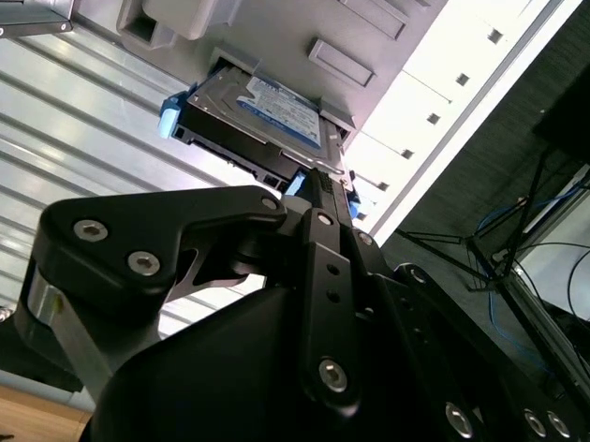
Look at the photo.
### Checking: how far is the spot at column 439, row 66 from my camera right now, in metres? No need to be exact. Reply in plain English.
Estimated at 0.32 metres.

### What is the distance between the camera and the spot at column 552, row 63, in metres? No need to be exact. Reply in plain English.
About 1.04 metres from the camera.

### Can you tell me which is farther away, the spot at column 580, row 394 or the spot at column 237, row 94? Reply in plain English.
Farther: the spot at column 580, row 394

